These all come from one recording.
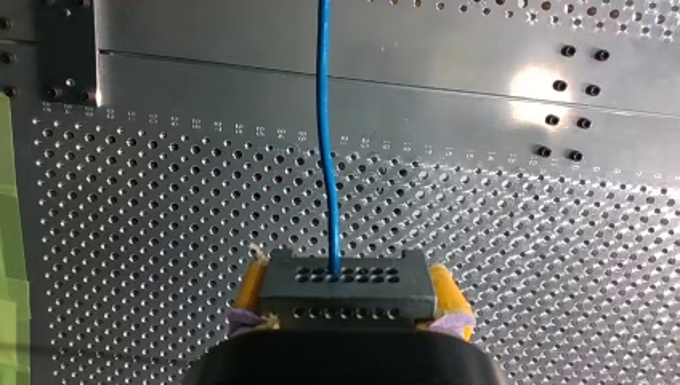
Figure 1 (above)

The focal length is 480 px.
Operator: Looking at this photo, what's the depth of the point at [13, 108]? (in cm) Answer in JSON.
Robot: {"value_cm": 45.1}
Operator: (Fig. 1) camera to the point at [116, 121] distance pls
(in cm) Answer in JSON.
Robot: {"value_cm": 45.3}
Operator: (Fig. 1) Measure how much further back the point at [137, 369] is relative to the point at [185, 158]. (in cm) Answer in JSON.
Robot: {"value_cm": 7.1}
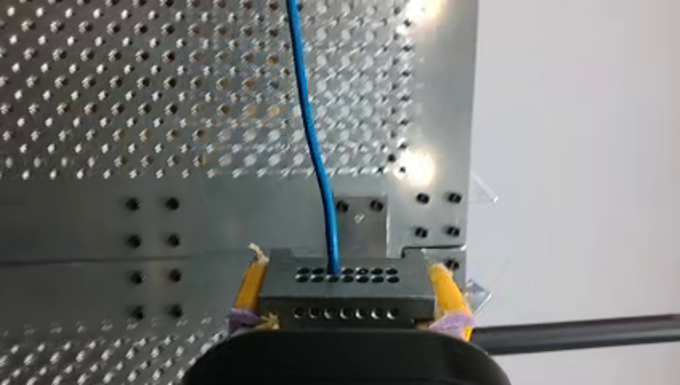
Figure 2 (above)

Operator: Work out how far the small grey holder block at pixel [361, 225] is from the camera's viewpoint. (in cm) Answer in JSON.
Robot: {"value_cm": 41.6}
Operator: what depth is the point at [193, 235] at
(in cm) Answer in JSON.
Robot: {"value_cm": 40.1}
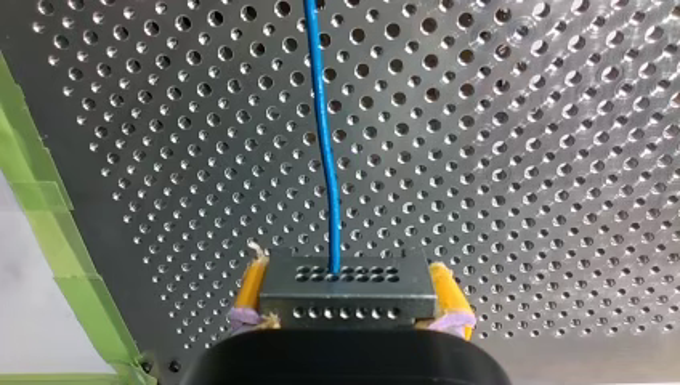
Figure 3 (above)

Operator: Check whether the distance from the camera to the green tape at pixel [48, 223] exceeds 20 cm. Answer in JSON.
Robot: {"value": true}
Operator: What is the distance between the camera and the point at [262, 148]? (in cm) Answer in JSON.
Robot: {"value_cm": 32.3}
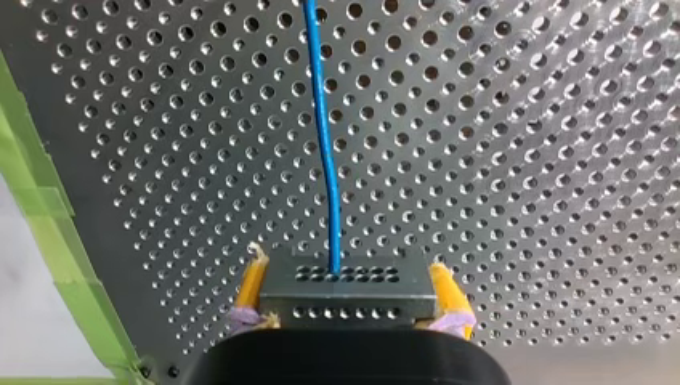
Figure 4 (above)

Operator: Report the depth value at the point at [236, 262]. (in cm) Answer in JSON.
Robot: {"value_cm": 37.7}
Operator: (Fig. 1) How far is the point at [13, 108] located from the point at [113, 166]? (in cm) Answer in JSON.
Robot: {"value_cm": 10.2}
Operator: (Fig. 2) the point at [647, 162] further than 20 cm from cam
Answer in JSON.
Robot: {"value": true}
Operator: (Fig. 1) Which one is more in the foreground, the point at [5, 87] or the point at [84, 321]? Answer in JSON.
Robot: {"value": "point at [5, 87]"}
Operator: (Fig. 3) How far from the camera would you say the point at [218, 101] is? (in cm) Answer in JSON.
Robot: {"value_cm": 30.7}
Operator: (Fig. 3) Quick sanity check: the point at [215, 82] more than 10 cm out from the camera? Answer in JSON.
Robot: {"value": true}
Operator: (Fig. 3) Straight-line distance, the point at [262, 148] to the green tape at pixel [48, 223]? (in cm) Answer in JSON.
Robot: {"value_cm": 18.8}
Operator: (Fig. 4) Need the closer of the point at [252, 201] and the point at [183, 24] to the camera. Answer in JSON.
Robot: {"value": "point at [183, 24]"}
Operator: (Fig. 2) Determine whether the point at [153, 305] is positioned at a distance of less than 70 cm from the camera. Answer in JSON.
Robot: {"value": true}
